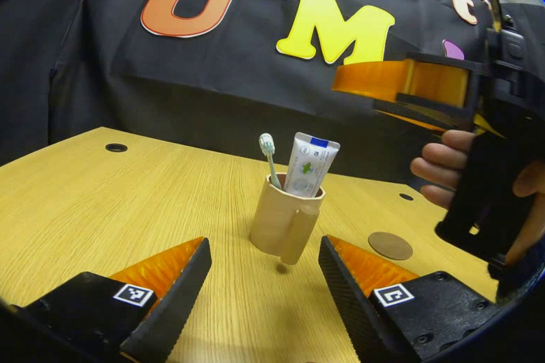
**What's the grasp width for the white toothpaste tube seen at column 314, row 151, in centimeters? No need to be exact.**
4

